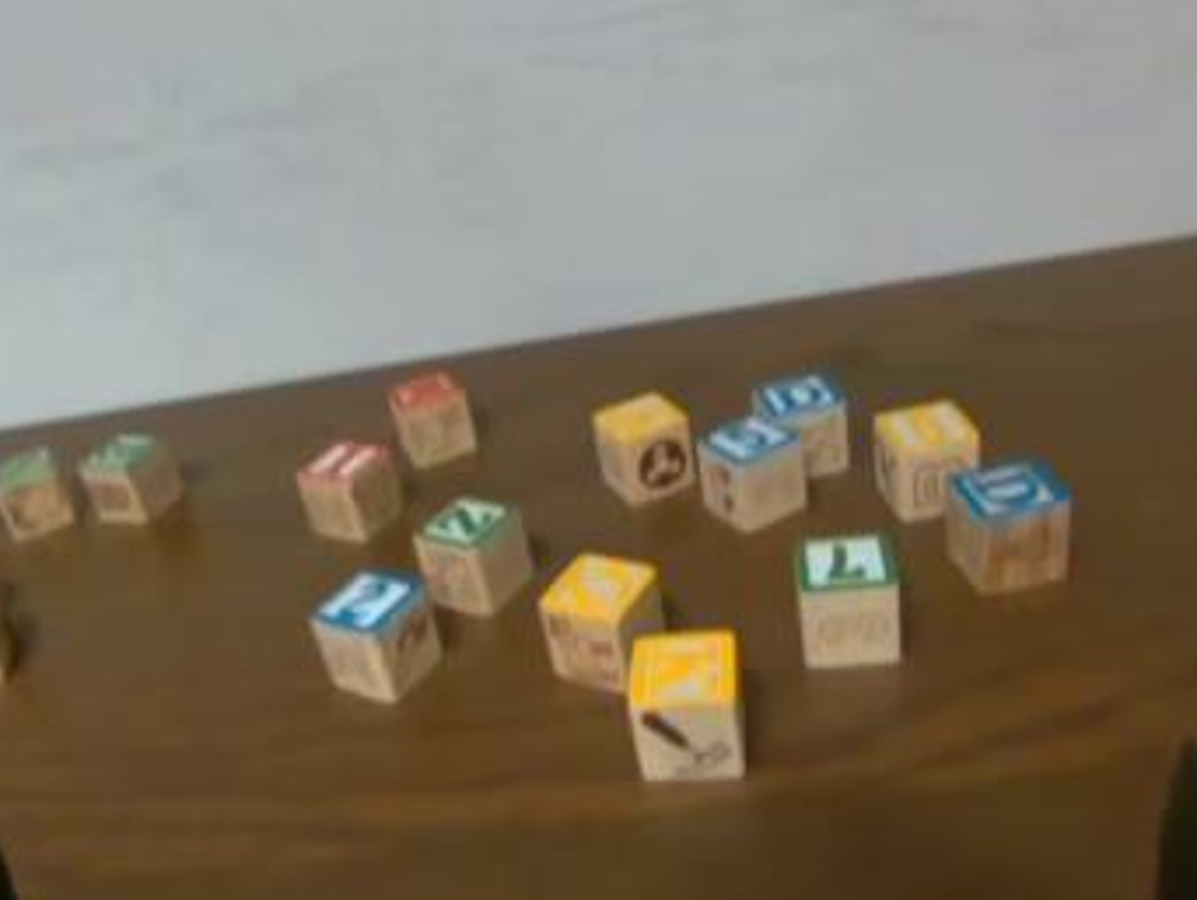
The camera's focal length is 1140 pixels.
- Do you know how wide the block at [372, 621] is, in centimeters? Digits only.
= 3.9
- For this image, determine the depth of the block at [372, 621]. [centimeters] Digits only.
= 37.3
